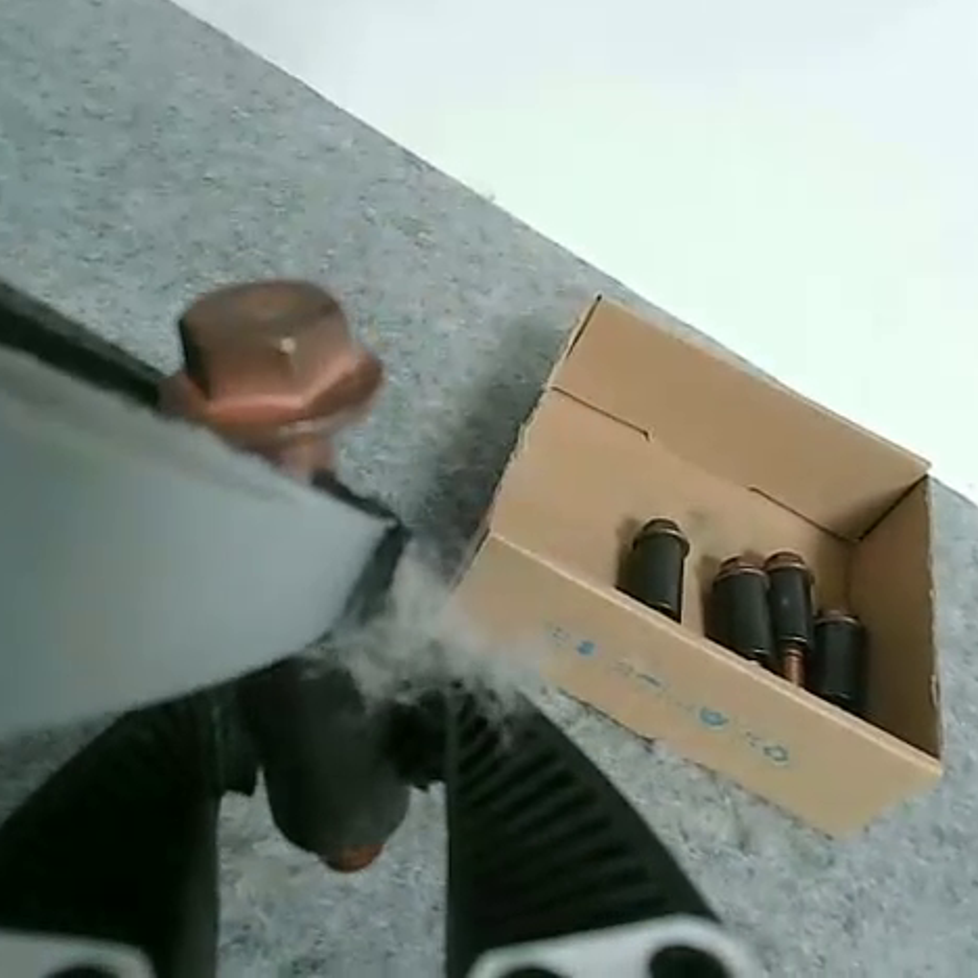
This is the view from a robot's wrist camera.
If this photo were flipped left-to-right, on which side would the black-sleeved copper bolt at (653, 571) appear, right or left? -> Left
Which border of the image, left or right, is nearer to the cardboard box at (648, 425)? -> Right
